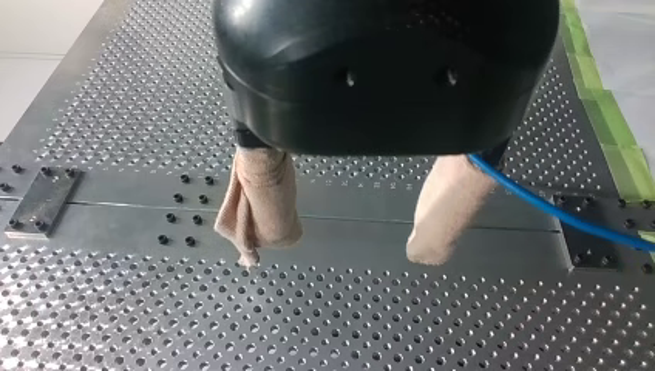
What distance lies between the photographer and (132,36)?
771 mm

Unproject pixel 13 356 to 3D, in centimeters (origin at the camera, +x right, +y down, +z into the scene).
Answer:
(-29.9, 14.6, 43.7)

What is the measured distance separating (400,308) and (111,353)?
278mm

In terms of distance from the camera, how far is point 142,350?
0.44m

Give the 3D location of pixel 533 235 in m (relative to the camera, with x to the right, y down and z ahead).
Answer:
(0.221, 0.039, 0.518)

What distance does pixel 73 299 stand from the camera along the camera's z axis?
475mm

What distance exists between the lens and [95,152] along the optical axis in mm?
605

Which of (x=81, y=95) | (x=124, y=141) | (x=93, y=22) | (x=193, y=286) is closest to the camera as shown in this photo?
(x=193, y=286)

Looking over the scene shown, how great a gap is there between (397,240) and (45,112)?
1.690 feet

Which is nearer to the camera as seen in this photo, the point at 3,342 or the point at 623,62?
the point at 3,342

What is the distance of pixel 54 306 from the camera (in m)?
0.47

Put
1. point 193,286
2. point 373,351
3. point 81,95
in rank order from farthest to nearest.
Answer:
point 81,95
point 193,286
point 373,351

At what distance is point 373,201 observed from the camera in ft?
1.80

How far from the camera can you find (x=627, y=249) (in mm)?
516

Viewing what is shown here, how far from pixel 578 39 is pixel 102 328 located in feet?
2.68

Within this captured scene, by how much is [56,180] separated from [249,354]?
13.04 inches

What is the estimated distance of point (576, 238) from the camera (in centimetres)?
50.9

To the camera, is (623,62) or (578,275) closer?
(578,275)

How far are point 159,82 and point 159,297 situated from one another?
35.9 centimetres

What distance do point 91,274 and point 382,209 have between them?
1.050ft

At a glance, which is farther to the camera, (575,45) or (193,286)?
(575,45)

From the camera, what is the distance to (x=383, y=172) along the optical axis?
57.7 cm

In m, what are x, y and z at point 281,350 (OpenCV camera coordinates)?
(-0.048, 0.141, 0.443)
